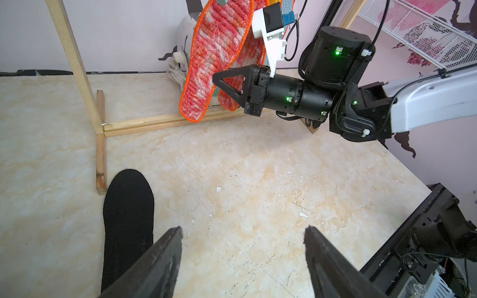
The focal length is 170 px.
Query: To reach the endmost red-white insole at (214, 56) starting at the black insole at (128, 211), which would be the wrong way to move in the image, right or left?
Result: left
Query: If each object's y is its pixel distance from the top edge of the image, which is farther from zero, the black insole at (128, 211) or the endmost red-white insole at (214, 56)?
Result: the black insole
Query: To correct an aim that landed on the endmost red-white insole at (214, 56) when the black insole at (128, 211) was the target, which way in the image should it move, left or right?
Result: left
